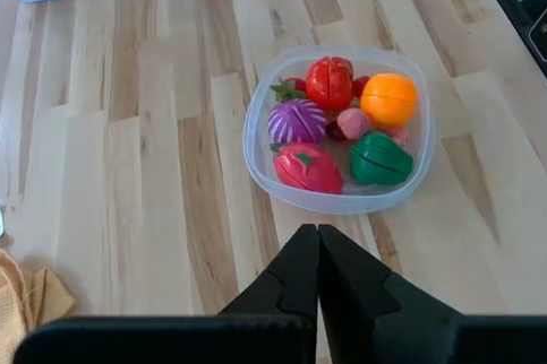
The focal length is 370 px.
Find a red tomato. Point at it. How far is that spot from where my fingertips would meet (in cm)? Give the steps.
Where the fingertips would meet: at (323, 243), depth ≈ 11.0 cm
Red tomato: at (328, 81), depth ≈ 35.6 cm
Ahead = object depth − fingertip depth = 35.6 − 11.0 = 24.6 cm
Right of the fingertips ≈ 2.8 cm
Down from the fingertips ≈ -11.4 cm
Distance = √(ahead² + right² + down²) = √(24.6² + 2.8² + (-11.4)²) = 27.3 cm
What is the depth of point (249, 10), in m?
0.473
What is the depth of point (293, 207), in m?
0.358
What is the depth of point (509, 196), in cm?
34.0
